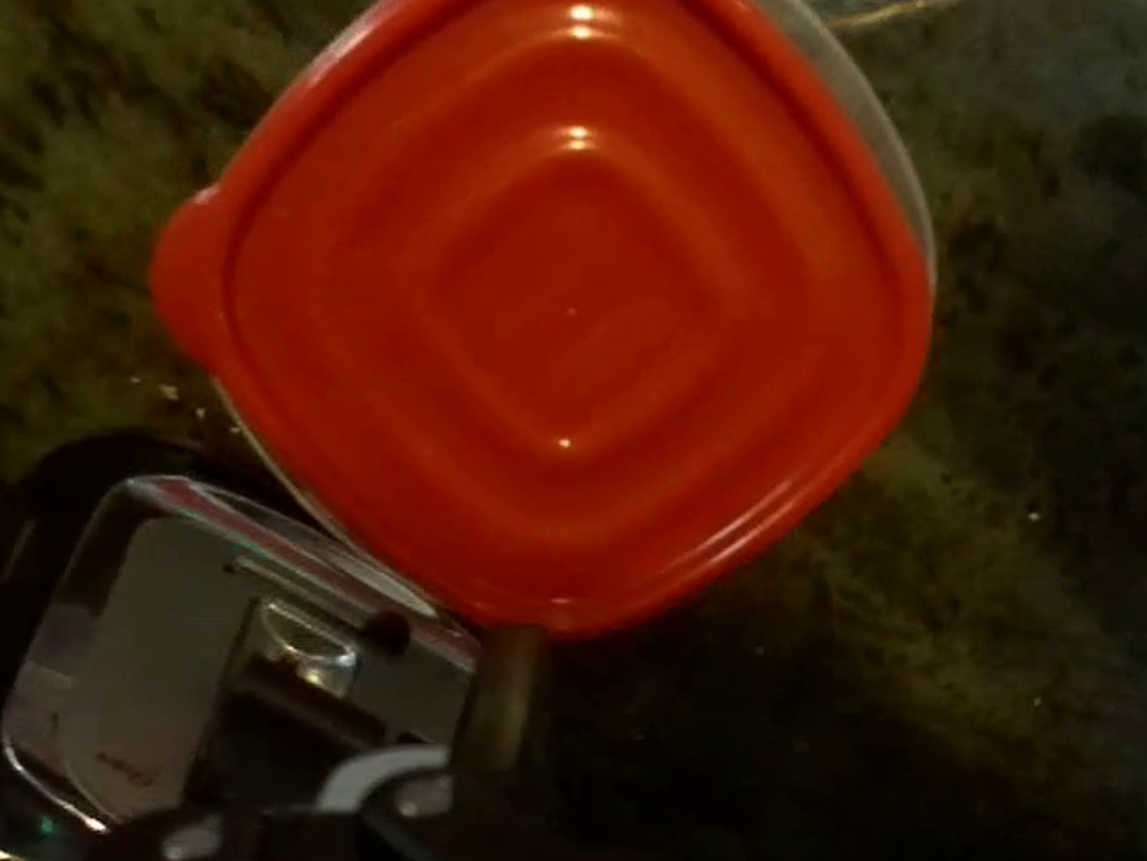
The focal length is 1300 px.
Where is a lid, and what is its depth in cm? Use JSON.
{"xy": [538, 276], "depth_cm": 31.1}
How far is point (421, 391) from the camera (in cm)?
31.8
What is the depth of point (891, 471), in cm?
43.5
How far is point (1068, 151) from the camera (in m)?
0.394
